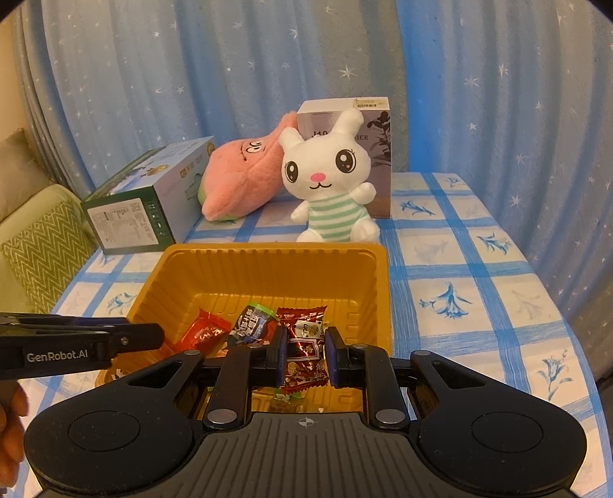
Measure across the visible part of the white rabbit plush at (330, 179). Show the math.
Actual size ≈ 11.5 cm
Edge pixels: (285, 187), (369, 173)
Apparent size = √((369 − 285)² + (187 − 173)²) = 85 px
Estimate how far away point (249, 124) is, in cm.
65.6
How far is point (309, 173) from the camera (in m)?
0.35
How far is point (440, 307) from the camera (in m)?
0.31
